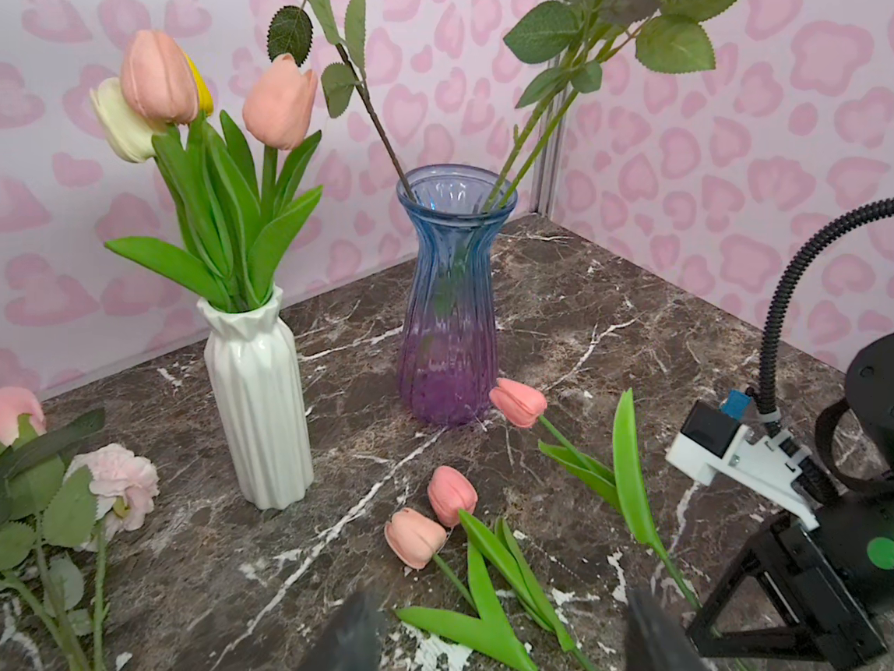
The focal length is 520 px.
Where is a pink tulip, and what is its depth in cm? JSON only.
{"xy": [279, 102], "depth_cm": 27.2}
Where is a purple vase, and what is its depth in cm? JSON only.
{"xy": [446, 365], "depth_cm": 48.9}
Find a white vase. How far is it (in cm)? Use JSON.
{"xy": [248, 349], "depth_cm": 35.6}
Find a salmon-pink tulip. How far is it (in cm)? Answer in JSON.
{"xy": [508, 397], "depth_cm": 44.0}
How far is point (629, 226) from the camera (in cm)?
90.1
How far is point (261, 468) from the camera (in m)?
0.412
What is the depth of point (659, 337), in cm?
68.4
